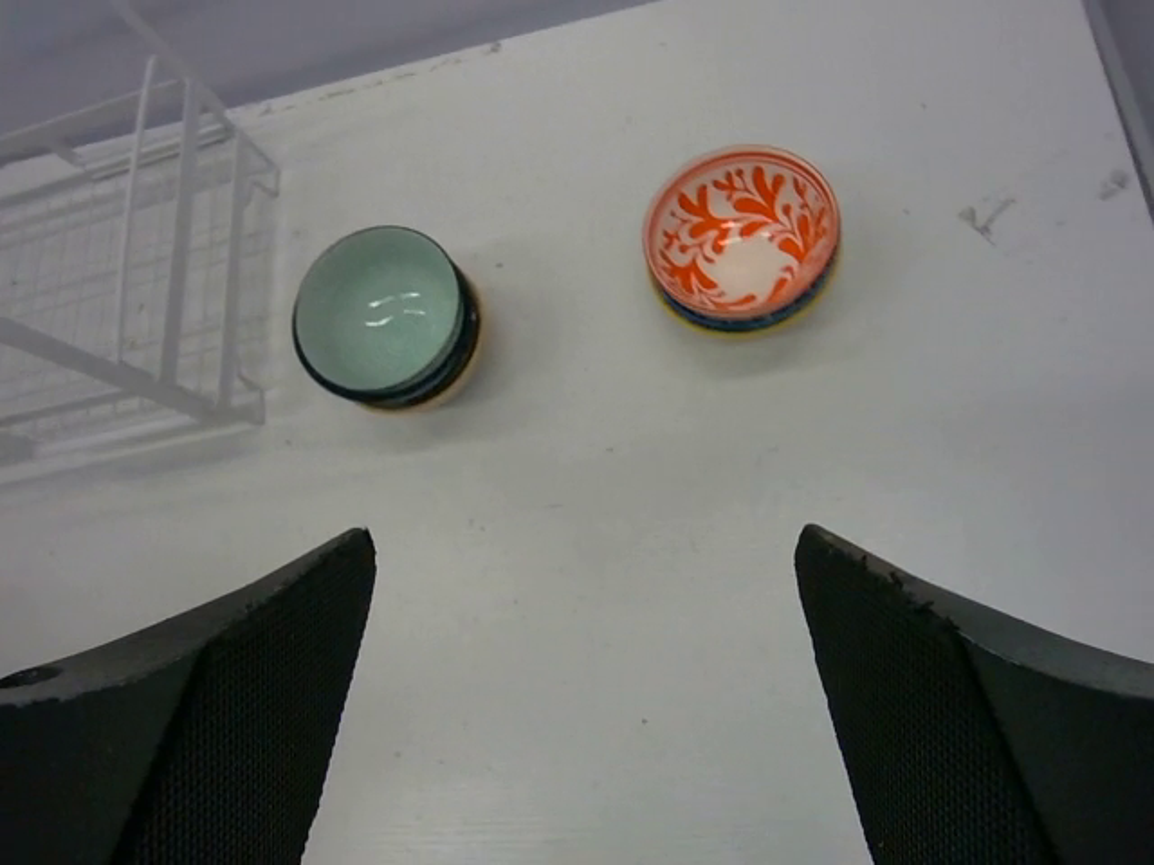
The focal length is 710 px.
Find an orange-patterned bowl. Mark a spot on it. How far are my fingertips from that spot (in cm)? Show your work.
Where the fingertips would meet: at (584, 529), depth ≈ 14.9 cm
Orange-patterned bowl: at (740, 236), depth ≈ 46.8 cm
Forward = object depth - fingertip depth = 46.8 - 14.9 = 31.9 cm
Right of the fingertips ≈ 10.0 cm
Down from the fingertips ≈ -15.5 cm
Total distance = sqrt(forward^2 + right^2 + down^2) = sqrt(31.9^2 + 10.0^2 + (-15.5)^2) = 36.8 cm
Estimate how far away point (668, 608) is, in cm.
44.9
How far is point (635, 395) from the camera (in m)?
0.496
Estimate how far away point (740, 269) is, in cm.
46.3
